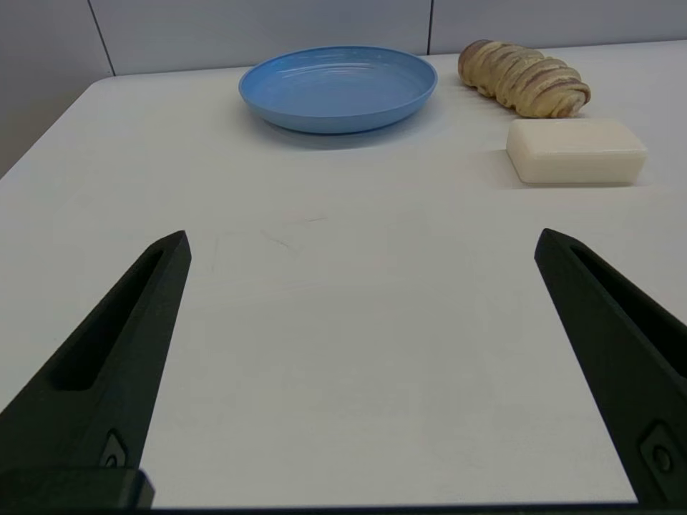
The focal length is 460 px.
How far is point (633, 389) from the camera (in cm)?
8.2
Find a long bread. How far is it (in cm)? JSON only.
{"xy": [524, 79], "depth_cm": 42.5}
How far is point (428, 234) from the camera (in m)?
0.31
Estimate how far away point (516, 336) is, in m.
0.24
